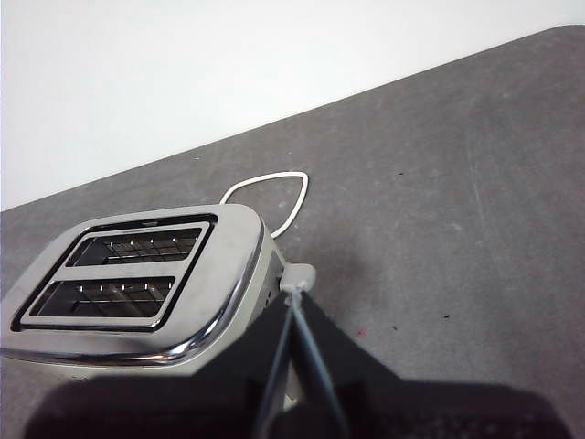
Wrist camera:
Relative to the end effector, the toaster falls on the left.
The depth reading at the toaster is 34.0 centimetres.
